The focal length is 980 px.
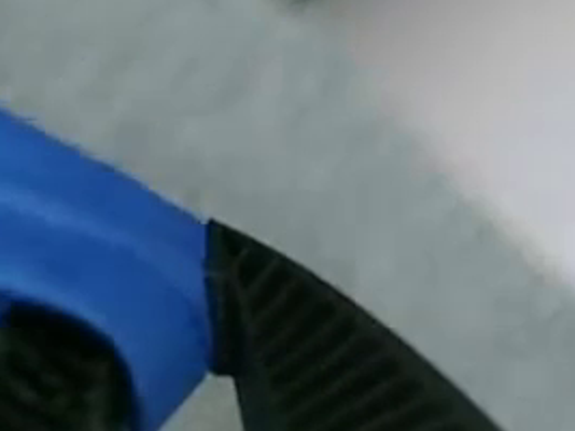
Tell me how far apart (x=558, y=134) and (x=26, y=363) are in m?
0.60

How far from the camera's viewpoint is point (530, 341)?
0.50 metres

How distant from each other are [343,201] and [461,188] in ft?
0.25

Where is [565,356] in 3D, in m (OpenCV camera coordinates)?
(0.141, 0.071, 0.513)

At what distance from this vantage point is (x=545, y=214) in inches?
25.58

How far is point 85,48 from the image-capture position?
362 mm

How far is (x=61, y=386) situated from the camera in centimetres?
10.3

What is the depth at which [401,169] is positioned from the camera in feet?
1.50

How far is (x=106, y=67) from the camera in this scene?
36.7 cm

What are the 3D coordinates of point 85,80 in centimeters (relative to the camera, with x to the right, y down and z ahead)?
(-7.6, -5.0, 36.0)

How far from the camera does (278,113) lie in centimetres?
41.6

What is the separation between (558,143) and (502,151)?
0.04 metres

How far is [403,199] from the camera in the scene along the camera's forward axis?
456mm

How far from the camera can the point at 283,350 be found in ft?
0.36

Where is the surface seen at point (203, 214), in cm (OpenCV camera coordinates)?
(-3.3, 0.0, 38.7)
